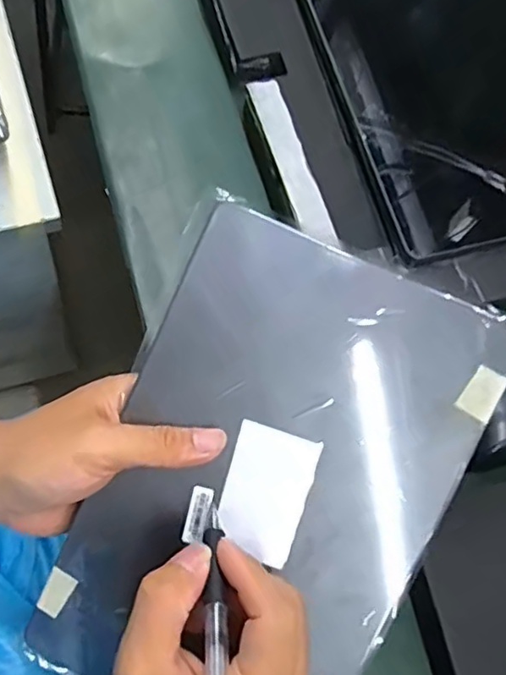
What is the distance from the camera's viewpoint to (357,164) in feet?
1.336

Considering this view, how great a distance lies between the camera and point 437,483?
31.5 centimetres

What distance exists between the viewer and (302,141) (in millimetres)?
408

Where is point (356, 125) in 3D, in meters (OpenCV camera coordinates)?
(0.063, -0.137, 0.410)

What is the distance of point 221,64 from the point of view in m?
0.432

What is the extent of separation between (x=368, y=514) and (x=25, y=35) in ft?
4.526

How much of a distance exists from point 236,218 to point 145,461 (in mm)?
127

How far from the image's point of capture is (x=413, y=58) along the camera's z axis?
431 mm

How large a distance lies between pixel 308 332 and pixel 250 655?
151mm

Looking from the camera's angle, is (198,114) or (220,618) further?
(198,114)

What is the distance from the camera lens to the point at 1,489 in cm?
27.2

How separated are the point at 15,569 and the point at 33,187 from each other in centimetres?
32.6

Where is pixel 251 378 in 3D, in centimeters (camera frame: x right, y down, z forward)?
(-0.3, 2.1, 30.4)

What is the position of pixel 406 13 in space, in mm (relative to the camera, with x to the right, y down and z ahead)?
(100, -222, 441)

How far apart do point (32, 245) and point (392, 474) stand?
404 millimetres

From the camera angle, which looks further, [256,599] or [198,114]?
[198,114]

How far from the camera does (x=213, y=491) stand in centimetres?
30.4

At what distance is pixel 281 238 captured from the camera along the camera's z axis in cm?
30.4

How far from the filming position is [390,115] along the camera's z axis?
41.5cm

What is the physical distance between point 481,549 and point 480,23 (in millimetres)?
343
